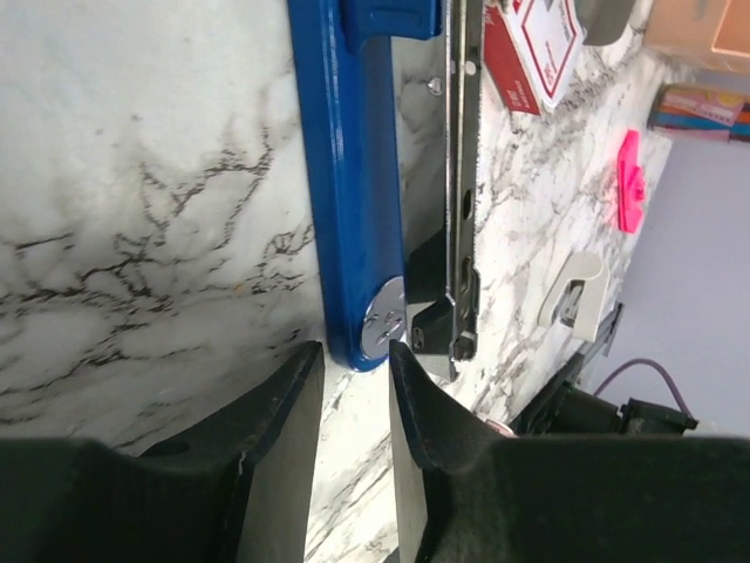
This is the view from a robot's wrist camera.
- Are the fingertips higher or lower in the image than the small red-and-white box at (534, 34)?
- lower
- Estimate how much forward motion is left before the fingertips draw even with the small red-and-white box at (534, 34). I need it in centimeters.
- 8.5 centimeters
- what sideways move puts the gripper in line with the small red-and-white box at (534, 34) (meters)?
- right by 0.059 meters
